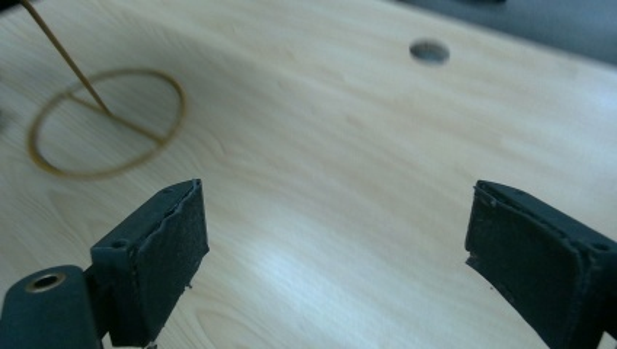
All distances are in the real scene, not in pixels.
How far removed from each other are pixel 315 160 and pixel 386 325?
152mm

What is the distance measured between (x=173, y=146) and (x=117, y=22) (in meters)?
0.27

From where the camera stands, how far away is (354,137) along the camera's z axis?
1.045 ft

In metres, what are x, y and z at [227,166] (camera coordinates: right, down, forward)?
(-0.076, -0.007, 0.300)

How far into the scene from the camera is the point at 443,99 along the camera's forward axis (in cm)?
34.7

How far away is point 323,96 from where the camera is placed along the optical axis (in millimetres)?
352

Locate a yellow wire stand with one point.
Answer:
(109, 121)

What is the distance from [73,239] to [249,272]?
0.496ft

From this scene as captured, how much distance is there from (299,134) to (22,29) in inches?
17.24

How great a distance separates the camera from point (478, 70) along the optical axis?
376 millimetres

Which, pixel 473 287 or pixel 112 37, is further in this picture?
pixel 112 37

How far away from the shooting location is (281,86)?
1.192 ft

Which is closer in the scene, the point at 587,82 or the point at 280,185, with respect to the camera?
the point at 280,185

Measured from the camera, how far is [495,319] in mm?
221

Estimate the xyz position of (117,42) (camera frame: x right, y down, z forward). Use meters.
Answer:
(-0.254, -0.175, 0.419)

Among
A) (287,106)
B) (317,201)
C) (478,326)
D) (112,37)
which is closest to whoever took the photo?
(478,326)

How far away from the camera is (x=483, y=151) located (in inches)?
12.03

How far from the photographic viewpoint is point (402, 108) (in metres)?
0.34
